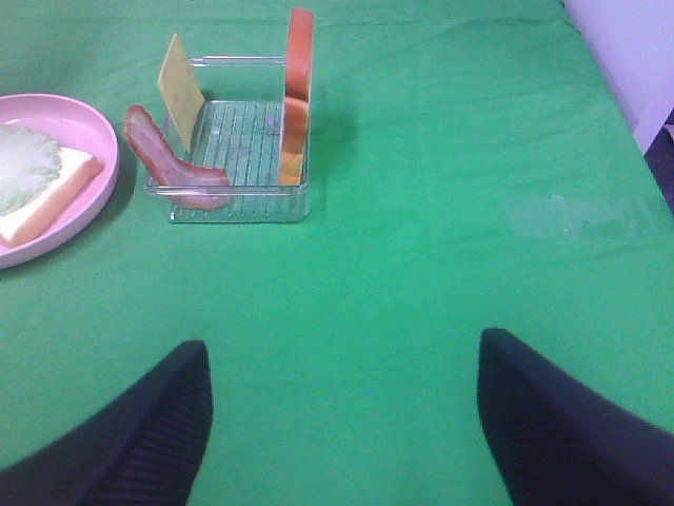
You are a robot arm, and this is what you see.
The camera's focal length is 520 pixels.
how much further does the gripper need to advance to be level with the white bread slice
Around 312 mm forward.

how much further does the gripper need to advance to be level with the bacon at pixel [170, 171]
Around 339 mm forward.

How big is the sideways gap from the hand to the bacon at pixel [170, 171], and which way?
It's 134 mm left.

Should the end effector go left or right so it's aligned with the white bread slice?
From what I can see, left.

